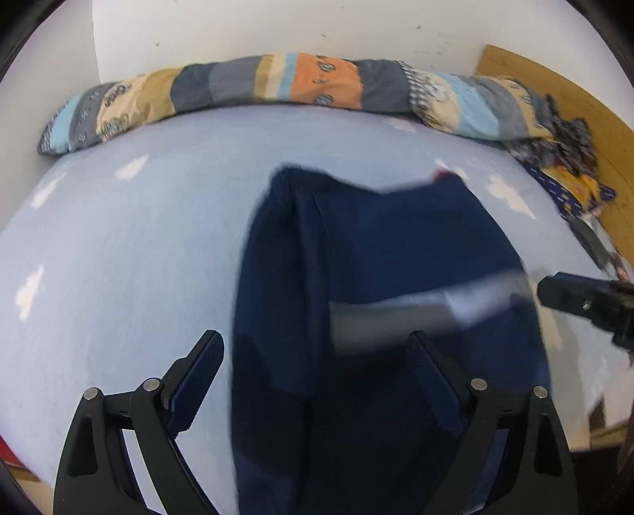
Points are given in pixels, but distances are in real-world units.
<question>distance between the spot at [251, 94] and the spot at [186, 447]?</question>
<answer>~0.643 metres</answer>
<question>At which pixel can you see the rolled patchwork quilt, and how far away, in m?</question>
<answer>[309, 85], 0.456 metres</answer>
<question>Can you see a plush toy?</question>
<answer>no</answer>
